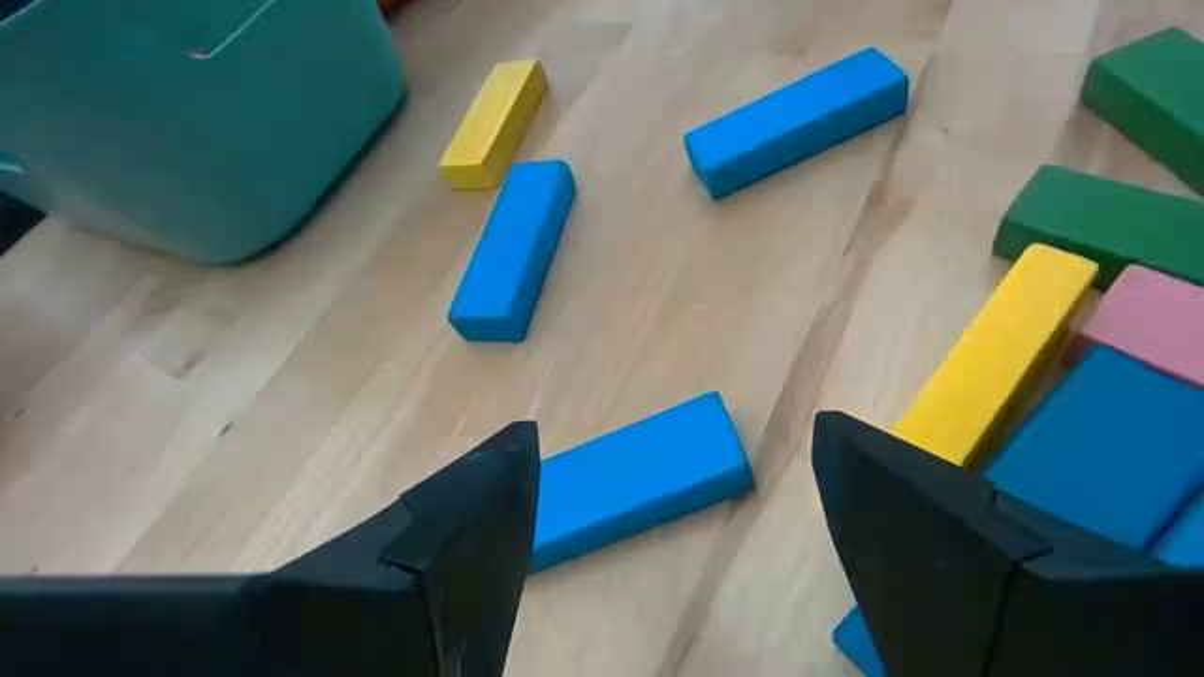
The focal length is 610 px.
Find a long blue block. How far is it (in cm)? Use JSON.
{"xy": [663, 467], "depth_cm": 15.2}
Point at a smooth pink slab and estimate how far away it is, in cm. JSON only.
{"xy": [1148, 320], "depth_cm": 13.5}
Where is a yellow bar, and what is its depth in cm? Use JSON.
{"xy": [475, 166], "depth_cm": 25.4}
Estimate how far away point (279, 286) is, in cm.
27.1
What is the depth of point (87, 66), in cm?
20.4
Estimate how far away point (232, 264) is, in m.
0.295
